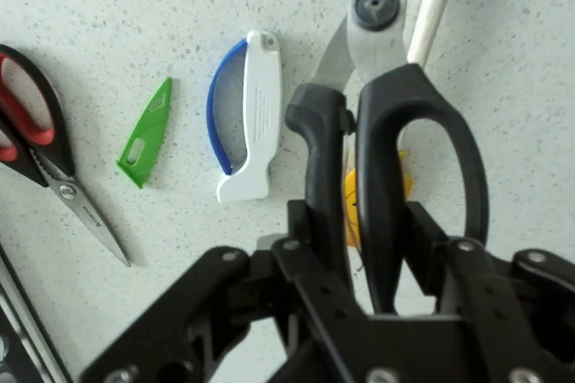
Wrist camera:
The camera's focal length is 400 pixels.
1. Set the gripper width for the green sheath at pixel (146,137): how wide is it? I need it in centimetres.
Approximately 2.5 cm
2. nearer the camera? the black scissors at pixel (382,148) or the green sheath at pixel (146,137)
The black scissors
